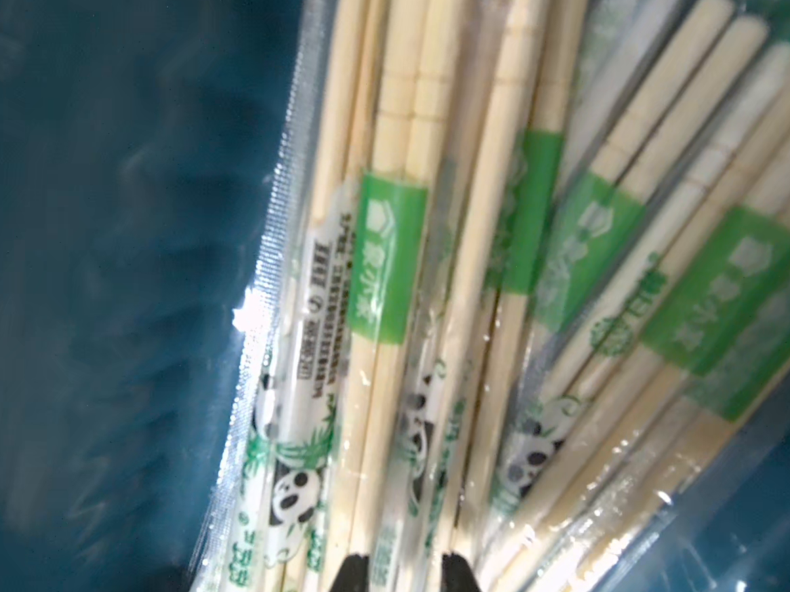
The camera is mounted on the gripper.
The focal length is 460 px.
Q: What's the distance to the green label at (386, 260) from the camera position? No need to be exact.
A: Approximately 8 centimeters
